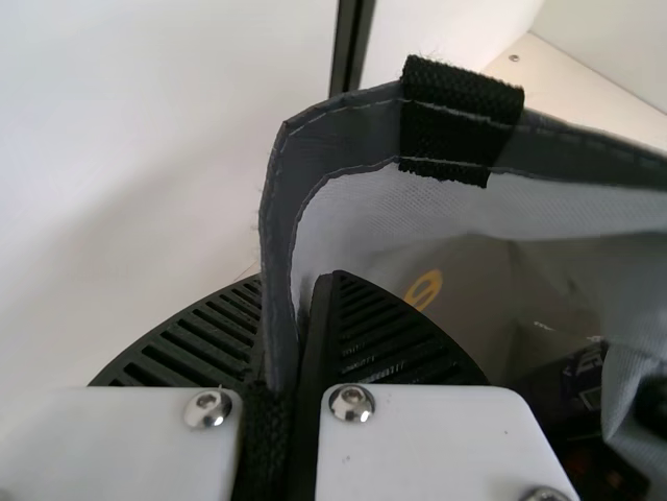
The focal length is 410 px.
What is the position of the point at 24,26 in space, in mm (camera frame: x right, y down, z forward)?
(-105, -74, 137)

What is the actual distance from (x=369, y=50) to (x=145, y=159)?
0.200 m

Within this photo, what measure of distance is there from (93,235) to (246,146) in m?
0.112

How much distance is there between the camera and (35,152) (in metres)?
0.168

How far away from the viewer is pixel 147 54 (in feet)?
0.583

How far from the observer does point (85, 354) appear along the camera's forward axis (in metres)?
0.297

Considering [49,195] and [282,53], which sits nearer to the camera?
[49,195]

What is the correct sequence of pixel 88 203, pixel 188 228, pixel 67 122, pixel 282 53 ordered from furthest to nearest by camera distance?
pixel 188 228, pixel 282 53, pixel 88 203, pixel 67 122

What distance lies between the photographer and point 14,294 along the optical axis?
0.209m

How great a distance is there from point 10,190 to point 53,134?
30 millimetres

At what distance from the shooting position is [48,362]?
268 millimetres

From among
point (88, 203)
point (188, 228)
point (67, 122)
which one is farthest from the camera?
point (188, 228)

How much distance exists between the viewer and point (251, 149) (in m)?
0.287

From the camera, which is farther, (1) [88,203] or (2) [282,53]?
(2) [282,53]

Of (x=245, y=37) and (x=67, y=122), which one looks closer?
(x=67, y=122)

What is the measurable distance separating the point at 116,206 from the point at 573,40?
713 millimetres

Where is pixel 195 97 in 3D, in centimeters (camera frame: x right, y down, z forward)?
(-7.4, -7.8, 21.6)

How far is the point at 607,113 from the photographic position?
1.948 feet

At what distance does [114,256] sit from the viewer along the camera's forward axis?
0.820 ft

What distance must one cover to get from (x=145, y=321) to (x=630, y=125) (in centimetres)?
68.6

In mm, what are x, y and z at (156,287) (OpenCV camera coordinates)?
(-136, 33, 312)

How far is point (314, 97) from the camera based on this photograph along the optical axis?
0.305 meters

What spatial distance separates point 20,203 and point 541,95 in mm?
644
